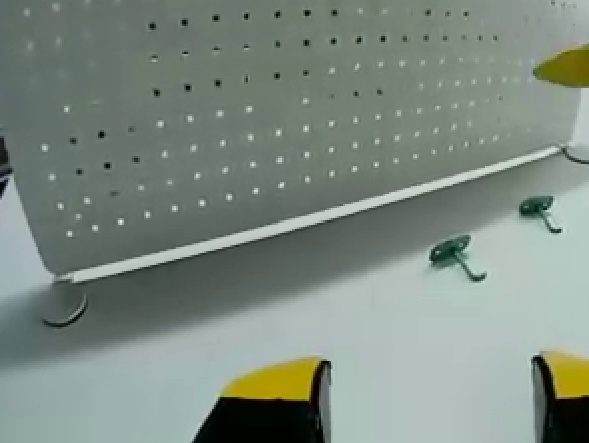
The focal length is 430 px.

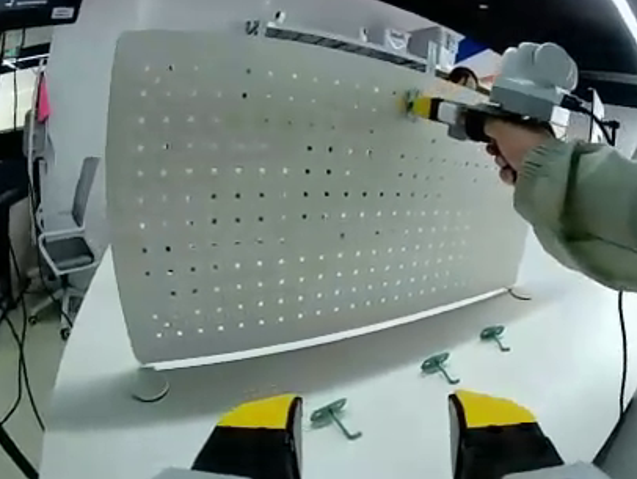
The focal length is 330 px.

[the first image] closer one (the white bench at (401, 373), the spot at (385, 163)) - The white bench at (401, 373).
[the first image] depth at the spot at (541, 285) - 319 mm.
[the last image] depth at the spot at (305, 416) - 312 mm.
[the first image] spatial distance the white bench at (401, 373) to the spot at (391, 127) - 249 mm.
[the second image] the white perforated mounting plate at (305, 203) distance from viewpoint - 374 mm.
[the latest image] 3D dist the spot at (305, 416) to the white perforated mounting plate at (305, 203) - 233 mm.
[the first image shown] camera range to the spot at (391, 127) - 414 mm.
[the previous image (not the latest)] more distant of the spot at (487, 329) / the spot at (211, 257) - The spot at (211, 257).
